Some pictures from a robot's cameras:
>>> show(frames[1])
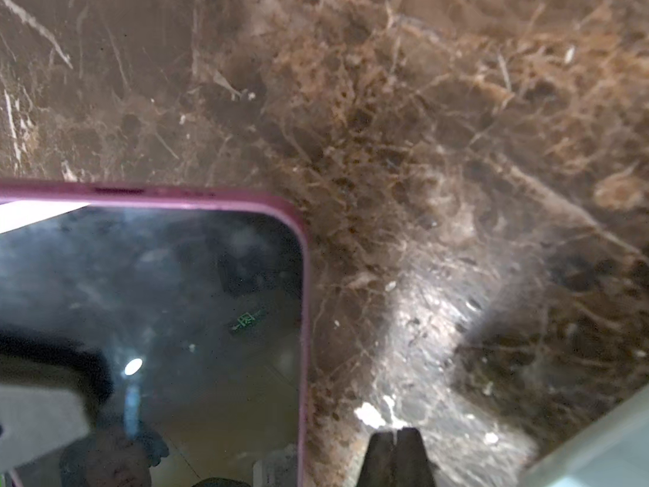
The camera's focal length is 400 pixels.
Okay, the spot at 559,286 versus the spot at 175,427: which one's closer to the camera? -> The spot at 559,286
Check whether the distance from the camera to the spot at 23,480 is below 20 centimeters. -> Yes
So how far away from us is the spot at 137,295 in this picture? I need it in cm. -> 9.1 centimeters
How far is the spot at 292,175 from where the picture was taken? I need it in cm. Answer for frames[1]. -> 13.0 centimeters
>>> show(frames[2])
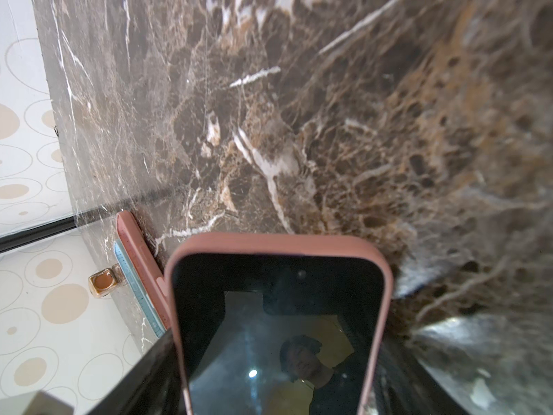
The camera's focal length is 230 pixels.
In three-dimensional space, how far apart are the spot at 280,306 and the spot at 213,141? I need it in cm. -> 8.9 centimeters
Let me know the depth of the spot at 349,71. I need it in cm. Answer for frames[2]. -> 7.1 centimeters
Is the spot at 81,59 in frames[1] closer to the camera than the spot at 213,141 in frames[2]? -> No
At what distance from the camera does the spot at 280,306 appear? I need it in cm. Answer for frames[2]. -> 7.9 centimeters
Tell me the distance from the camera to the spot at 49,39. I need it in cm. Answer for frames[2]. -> 27.2 centimeters
